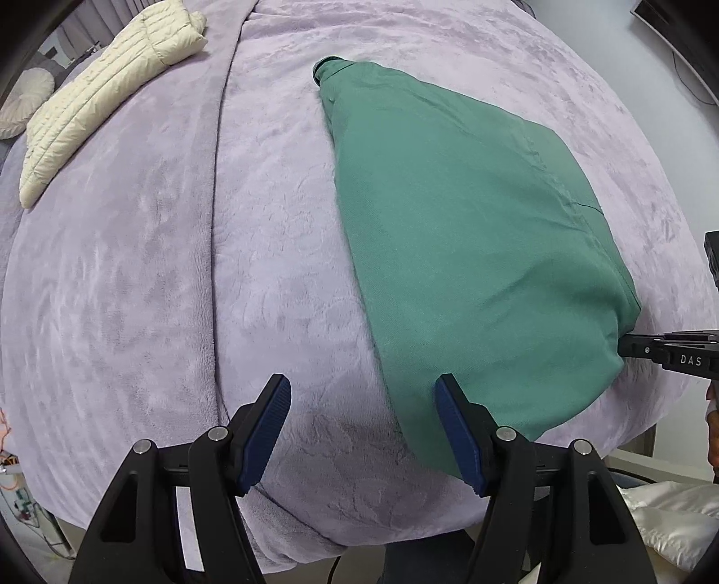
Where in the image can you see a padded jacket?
(99, 103)

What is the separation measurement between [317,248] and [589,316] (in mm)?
213

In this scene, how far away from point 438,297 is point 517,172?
0.419 ft

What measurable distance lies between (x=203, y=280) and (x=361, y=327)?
128mm

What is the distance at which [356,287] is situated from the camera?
0.198 metres

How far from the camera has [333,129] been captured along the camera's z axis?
0.618 feet

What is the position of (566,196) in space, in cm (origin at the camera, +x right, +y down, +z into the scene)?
(17.5, -9.1, 17.2)

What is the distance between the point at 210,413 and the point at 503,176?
0.272 m

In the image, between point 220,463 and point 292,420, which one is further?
point 292,420

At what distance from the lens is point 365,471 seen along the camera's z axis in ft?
0.565

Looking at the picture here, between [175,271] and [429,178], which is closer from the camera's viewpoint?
[429,178]

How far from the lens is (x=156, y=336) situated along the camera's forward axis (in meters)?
0.175

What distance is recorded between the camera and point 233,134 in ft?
0.777

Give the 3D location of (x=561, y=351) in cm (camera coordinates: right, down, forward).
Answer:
(13.1, 3.0, 14.4)

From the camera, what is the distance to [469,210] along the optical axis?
153 mm

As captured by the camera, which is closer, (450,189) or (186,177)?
(450,189)

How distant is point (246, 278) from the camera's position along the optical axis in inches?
7.99

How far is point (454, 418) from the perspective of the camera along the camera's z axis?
9.0 cm
